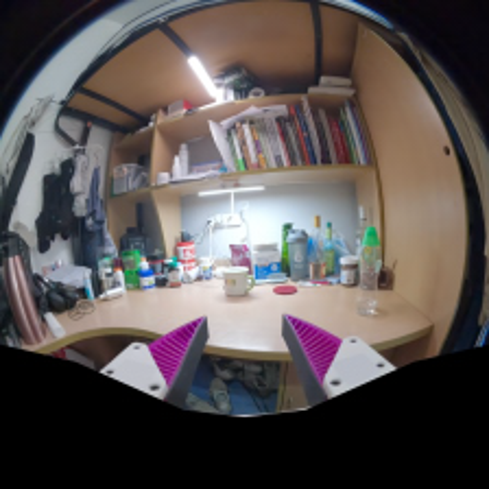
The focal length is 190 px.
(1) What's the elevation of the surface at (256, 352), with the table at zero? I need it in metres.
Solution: about 0.00 meters
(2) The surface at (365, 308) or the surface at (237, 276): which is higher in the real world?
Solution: the surface at (237, 276)
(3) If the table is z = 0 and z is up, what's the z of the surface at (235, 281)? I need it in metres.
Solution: about 0.05 meters
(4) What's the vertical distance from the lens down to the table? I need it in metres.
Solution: about 0.24 meters
